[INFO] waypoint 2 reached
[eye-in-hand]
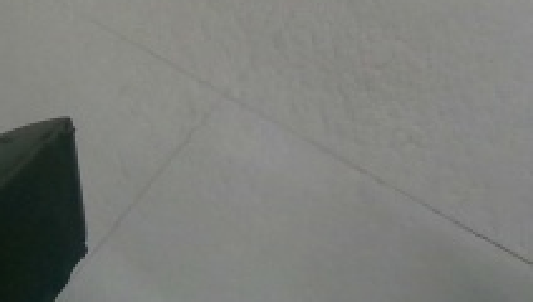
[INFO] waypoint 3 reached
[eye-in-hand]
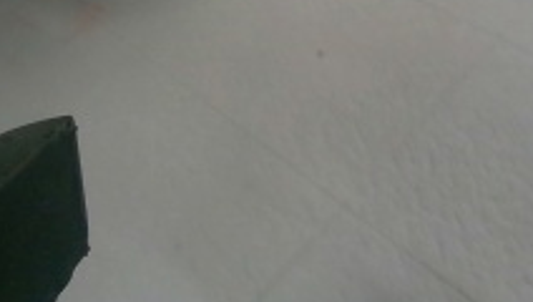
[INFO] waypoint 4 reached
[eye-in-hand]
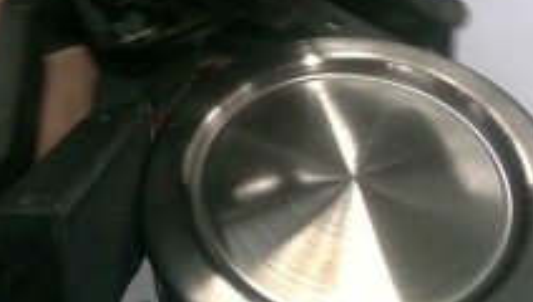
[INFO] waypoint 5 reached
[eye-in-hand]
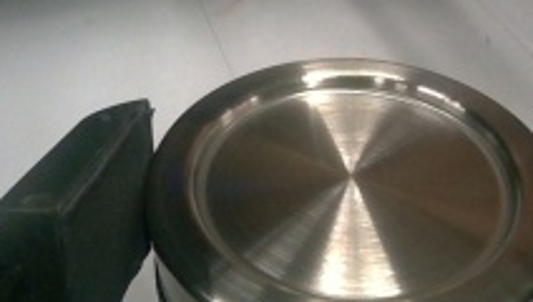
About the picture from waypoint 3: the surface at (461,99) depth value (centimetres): 19.6
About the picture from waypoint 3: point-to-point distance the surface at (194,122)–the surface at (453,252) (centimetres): 10.4
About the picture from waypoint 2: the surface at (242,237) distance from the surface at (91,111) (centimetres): 6.7
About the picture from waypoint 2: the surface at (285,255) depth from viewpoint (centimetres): 14.7
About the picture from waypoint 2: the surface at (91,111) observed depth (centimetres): 17.9
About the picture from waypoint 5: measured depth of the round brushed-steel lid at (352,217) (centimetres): 8.1
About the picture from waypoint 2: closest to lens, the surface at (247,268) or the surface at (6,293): surface at (6,293)
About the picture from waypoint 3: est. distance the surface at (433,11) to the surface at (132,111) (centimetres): 13.0
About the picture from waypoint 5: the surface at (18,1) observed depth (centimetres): 21.3
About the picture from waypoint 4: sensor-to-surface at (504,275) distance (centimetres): 7.1
